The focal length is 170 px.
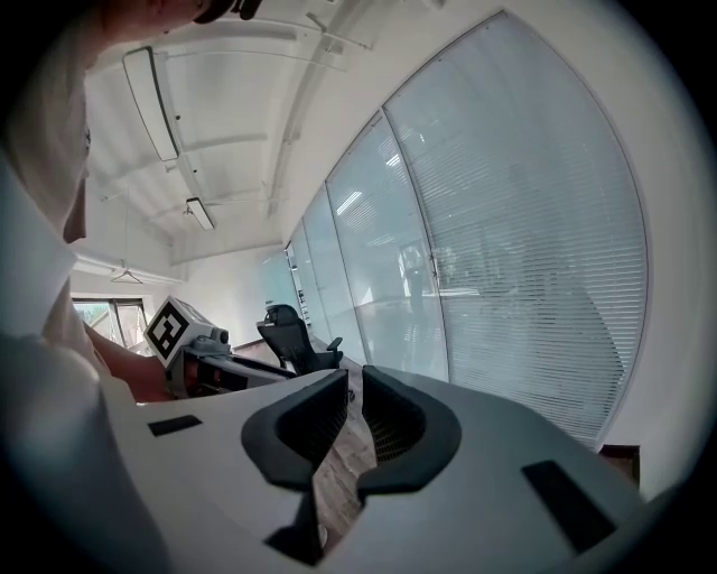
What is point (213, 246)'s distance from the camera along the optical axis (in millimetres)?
3639

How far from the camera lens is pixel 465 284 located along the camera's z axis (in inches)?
34.94

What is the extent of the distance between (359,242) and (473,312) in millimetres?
1159

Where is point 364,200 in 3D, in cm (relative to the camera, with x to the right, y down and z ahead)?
(6.1, -74.7, 140.3)

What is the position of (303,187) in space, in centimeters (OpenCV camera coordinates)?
(-89.9, -159.7, 249.8)

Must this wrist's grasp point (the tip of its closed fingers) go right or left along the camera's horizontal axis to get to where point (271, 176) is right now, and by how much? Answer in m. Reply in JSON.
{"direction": "left", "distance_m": 1.655}

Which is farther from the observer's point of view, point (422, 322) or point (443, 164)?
point (422, 322)

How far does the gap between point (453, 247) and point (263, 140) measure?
2981 millimetres

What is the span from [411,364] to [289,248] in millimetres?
4073

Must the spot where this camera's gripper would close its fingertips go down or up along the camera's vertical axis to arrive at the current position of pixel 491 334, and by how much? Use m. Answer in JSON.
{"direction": "down", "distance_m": 0.231}

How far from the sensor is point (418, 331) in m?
1.249

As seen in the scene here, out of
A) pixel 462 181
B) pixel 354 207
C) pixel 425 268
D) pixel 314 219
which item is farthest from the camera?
pixel 314 219

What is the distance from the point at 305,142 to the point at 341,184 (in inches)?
52.95

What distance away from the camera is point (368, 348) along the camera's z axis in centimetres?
197.3

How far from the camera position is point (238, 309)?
3.809m

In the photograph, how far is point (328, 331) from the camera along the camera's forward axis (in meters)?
3.050

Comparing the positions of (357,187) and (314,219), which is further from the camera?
(314,219)

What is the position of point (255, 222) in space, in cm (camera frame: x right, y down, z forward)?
(-291.0, -178.2, 427.0)

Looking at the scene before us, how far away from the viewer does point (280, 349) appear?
134.8 centimetres

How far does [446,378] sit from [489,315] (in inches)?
24.25

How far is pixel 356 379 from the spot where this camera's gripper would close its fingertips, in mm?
2115

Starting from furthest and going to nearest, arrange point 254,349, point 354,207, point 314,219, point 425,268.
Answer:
point 254,349 → point 314,219 → point 354,207 → point 425,268

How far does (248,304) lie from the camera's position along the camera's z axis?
3.958 metres

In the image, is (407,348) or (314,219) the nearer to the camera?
(407,348)

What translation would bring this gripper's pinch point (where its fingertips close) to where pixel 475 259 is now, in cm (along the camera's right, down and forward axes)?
(64.5, -19.0, 69.8)

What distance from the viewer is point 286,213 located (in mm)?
3735

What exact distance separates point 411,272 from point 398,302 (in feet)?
0.980
